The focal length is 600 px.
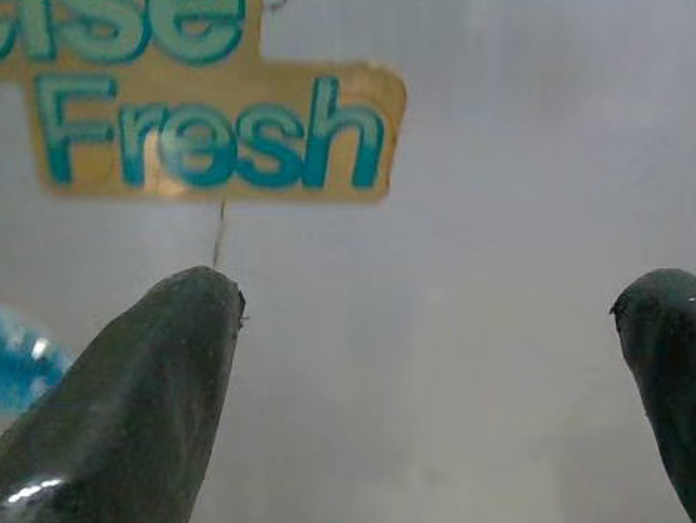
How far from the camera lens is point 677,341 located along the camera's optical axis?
0.268ft

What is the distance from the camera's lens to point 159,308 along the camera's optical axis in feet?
0.27

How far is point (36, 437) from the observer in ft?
0.21

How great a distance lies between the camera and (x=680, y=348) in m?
0.08

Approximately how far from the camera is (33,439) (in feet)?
0.21

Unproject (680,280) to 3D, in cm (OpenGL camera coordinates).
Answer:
(5.2, -0.3, -8.8)

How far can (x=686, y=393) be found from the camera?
7.9 centimetres

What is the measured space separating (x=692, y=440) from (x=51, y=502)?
0.08 meters

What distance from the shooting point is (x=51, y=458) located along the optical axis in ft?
0.20

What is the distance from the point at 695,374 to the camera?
77mm

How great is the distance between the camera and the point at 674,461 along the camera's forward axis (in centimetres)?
8.2

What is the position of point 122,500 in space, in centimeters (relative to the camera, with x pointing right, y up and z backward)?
(-2.4, -2.5, -6.4)

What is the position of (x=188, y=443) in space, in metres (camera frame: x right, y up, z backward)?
(-0.022, -0.025, -0.083)
